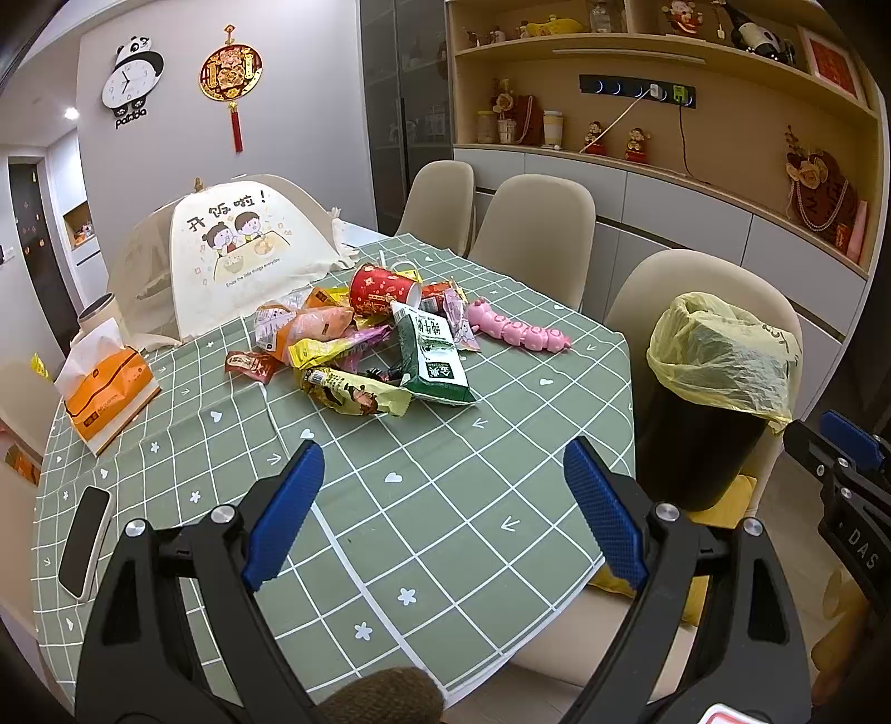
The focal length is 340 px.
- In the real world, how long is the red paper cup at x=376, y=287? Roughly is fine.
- That's around 10 cm.
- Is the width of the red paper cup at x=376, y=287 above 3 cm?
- yep
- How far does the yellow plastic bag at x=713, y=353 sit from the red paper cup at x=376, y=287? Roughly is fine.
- Close to 42 cm.
